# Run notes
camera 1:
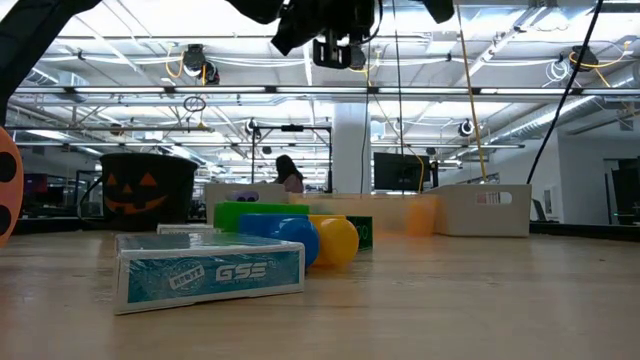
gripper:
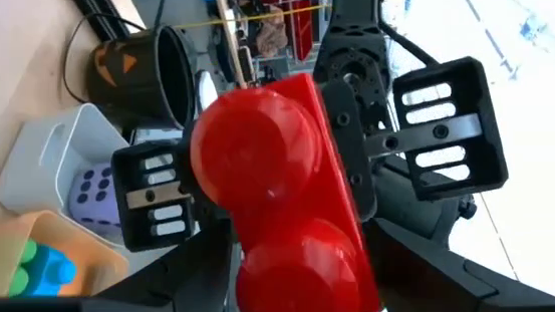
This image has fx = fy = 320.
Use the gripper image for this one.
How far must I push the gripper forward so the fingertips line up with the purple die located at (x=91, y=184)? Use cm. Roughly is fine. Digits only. 32
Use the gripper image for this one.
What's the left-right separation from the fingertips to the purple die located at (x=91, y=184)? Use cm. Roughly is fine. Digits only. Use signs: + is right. -26
